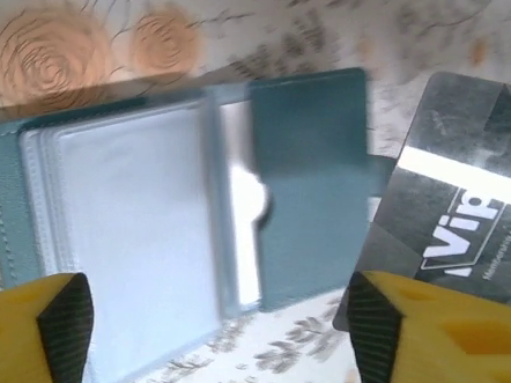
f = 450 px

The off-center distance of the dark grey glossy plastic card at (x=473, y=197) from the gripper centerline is 69 mm to the right.
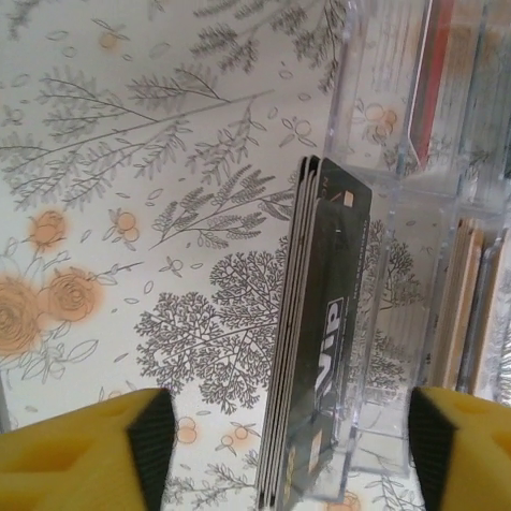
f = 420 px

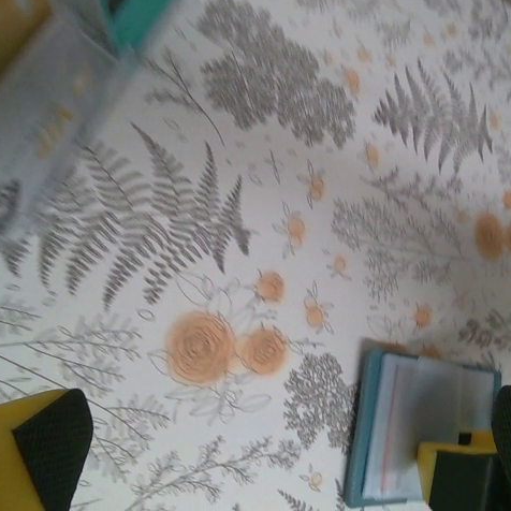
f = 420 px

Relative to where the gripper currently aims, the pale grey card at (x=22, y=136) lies 109 mm to the left and 41 mm up.
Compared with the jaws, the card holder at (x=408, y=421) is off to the right.
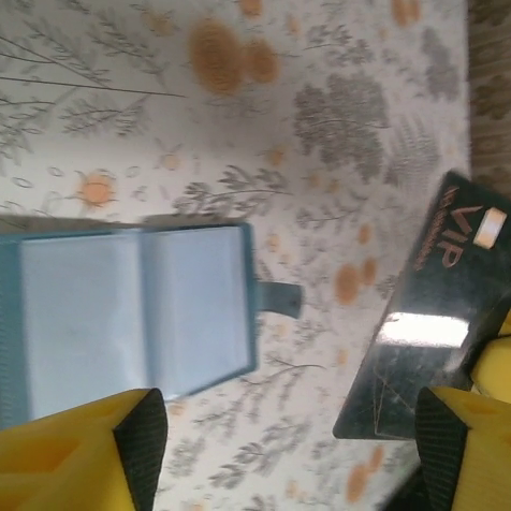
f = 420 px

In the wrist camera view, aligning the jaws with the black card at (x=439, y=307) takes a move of 46 mm to the right and 2 mm up.
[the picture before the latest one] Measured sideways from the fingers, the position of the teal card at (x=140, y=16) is 76 mm to the left.
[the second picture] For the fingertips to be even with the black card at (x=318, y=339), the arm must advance 23 mm.
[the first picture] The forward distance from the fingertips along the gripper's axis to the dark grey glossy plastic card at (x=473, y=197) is 32 mm.
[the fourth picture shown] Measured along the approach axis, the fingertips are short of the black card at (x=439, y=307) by 38 mm.
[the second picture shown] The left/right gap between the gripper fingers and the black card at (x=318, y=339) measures 8 mm to the right.
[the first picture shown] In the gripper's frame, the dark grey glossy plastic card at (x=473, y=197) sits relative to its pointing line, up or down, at 2 mm up.
